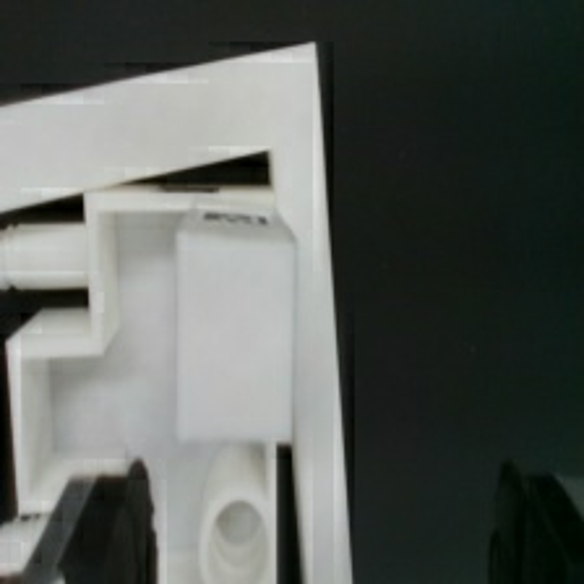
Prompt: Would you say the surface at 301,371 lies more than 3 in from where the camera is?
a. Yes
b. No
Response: a.

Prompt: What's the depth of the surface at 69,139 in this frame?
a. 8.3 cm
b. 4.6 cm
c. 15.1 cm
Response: c.

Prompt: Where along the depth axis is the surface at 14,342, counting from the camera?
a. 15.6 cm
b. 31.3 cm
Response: a.

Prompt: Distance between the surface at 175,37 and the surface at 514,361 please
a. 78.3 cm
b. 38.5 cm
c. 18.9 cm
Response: c.

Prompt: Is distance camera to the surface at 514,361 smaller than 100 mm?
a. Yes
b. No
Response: b.

